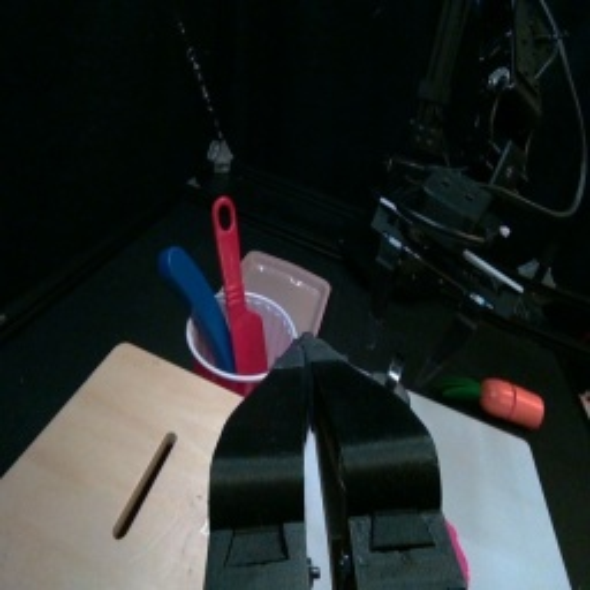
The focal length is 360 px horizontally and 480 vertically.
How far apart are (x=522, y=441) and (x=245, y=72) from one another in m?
0.759

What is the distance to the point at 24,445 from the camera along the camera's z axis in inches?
13.27

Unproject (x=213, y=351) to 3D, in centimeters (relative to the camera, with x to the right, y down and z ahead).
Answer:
(-7.9, 3.6, 33.8)

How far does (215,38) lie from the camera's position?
0.752m

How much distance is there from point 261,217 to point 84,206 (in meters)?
0.317

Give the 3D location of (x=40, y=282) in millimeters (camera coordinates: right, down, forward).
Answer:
(-334, -17, 463)

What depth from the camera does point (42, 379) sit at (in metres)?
0.388

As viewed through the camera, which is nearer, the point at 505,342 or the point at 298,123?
the point at 505,342

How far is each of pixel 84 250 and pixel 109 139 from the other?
129 mm

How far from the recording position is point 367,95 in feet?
2.587

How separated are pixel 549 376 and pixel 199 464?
58.1cm

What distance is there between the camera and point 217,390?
27.4 centimetres

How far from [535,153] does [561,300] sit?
23.0cm

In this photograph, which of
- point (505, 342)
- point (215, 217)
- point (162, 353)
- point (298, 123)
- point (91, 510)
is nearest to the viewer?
point (91, 510)

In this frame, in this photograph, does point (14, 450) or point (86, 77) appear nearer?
point (14, 450)

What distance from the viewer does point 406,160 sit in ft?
2.129

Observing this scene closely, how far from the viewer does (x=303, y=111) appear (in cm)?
83.7

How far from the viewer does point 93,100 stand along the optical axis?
488mm

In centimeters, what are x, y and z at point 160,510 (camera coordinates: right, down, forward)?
(-8.0, 9.2, 20.8)

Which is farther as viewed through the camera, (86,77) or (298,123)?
(298,123)

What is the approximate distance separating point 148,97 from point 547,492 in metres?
0.712

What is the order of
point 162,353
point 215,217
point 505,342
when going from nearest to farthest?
point 215,217 < point 162,353 < point 505,342

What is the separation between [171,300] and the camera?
1.705ft
